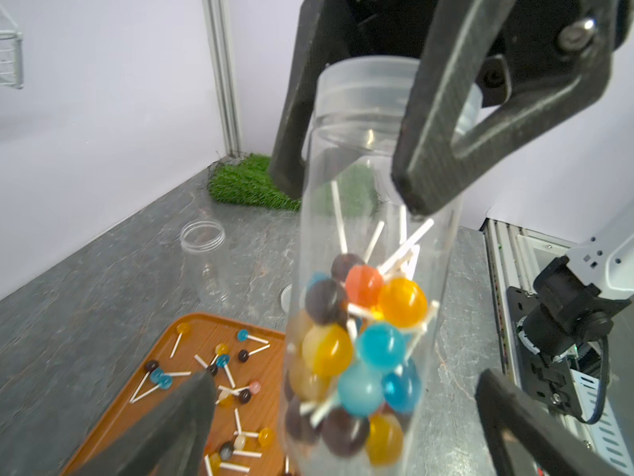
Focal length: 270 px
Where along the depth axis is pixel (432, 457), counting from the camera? Pixel (432, 457) sits about 29.3 centimeters away.
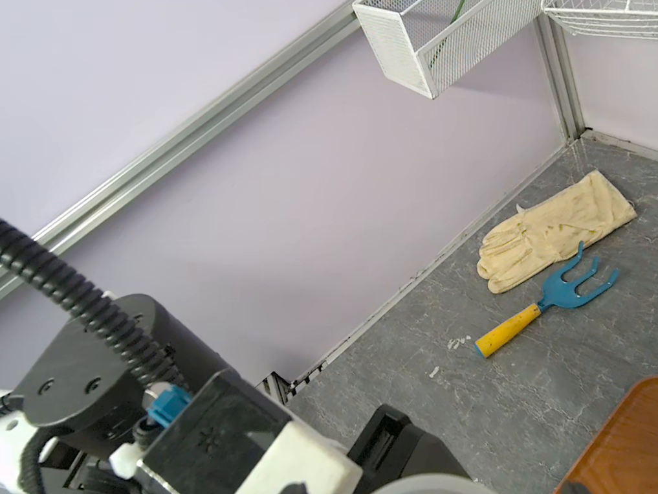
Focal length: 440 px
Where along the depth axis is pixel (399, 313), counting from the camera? Pixel (399, 313) sits about 73.2 centimeters away.
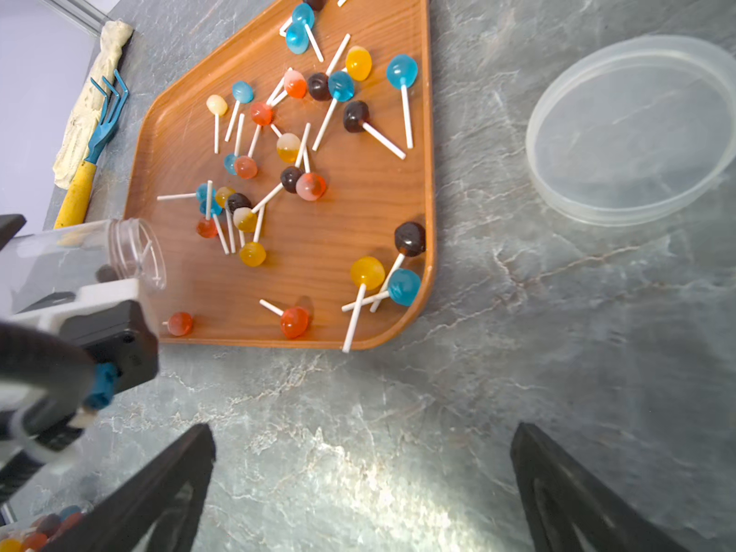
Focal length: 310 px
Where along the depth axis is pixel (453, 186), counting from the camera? Pixel (453, 186) sits about 13.6 centimeters away.
